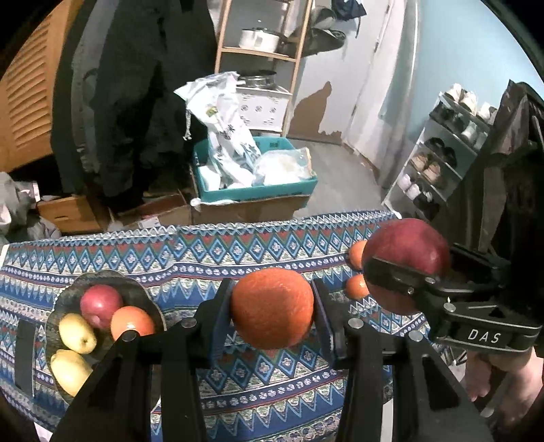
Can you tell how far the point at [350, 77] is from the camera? 1.325 m
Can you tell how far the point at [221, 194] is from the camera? 0.515 m
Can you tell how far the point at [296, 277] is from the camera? 0.101 m
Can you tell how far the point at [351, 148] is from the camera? 1.783 m
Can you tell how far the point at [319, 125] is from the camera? 1.667 m
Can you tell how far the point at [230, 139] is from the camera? 0.512 m
